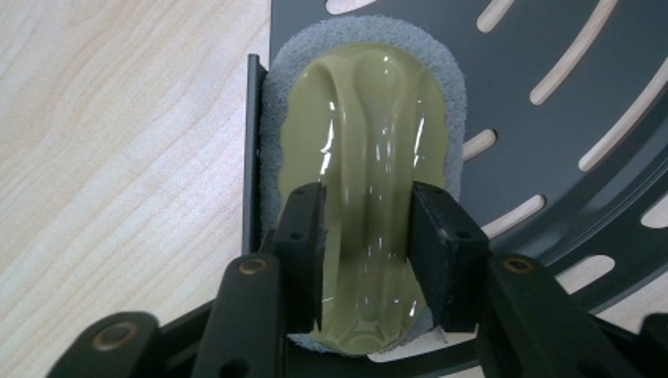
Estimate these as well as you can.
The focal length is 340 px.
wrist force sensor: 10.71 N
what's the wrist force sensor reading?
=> 10.71 N
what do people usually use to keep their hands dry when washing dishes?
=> rubber gloves
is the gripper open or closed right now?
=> it's partly open, with its fingers on either side of the olive handle.
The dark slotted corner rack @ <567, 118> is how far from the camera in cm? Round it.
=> Roughly 16 cm from the viewpoint.
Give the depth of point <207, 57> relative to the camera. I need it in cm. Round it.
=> Somewhere near 15 cm.
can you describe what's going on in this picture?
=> a black two-fingered gripper is around the glossy olive green handle of a scrubber with a grey sponge pad. the scrubber is resting on a dark grey rack with curved slots. under that is a pale surface with a wood grain pattern.
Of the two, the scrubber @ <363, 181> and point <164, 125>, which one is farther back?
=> Probably point <164, 125>.
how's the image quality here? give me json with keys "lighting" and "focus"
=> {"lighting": "fairly even indoor light with shiny reflections", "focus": "a bit soft but clear enough"}
